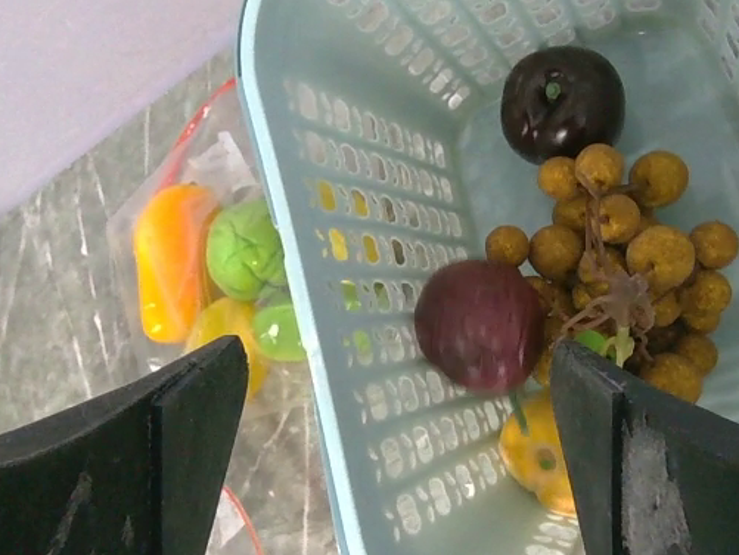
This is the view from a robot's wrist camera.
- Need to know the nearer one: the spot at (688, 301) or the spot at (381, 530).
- The spot at (381, 530)
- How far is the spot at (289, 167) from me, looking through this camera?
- 23.4 cm
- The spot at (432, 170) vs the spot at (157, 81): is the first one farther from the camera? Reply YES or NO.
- NO
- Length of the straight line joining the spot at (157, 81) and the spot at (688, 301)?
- 46.1 cm
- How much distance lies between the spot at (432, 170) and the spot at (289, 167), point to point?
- 12.3 cm
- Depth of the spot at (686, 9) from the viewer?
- 27.1 cm
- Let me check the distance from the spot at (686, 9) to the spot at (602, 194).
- 10.9 cm
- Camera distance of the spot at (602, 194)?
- 25.4 cm
